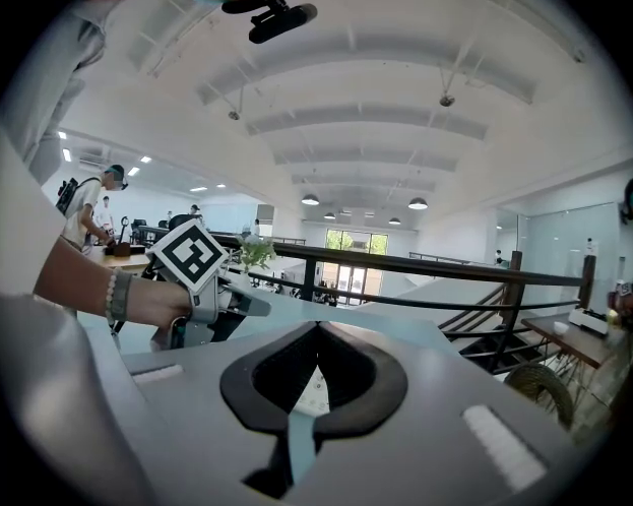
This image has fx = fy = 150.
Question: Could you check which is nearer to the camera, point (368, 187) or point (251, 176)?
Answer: point (251, 176)

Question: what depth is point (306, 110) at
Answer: 2.51 meters

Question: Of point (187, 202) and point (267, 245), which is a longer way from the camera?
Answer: point (187, 202)

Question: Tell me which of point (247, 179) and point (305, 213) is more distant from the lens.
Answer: point (305, 213)

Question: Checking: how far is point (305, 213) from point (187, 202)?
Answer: 5.24 meters

